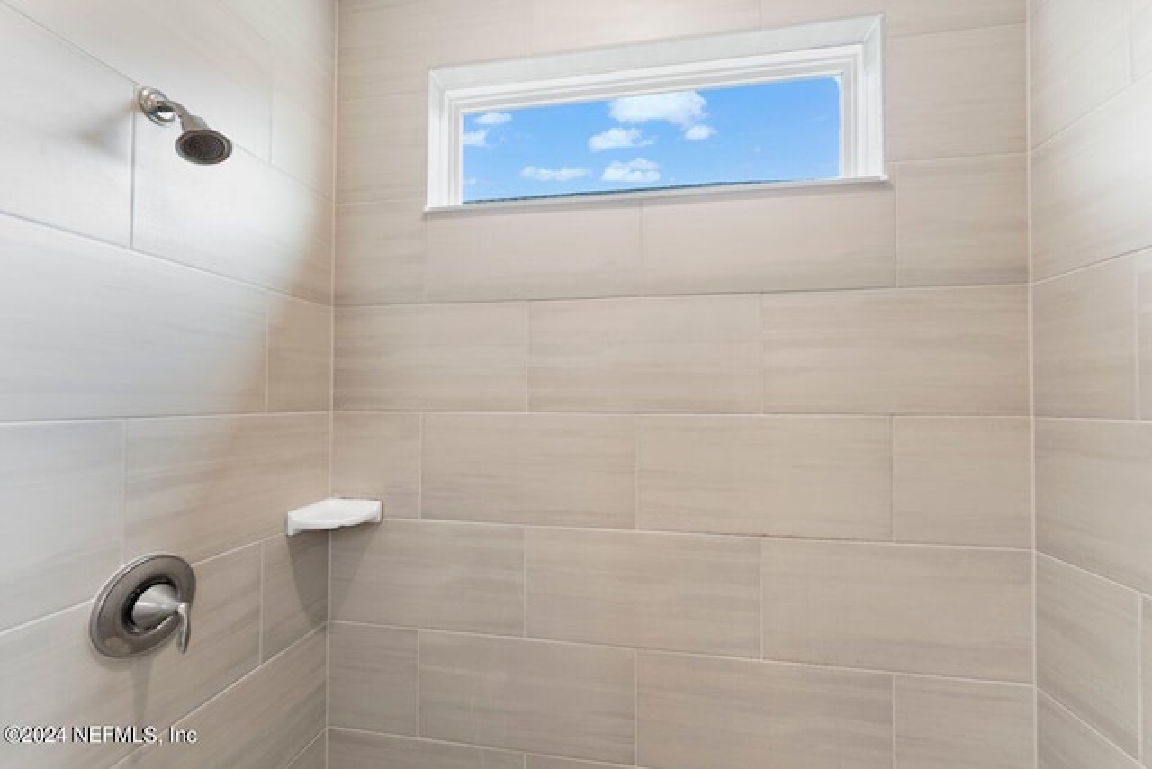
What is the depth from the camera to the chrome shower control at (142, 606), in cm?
85.4
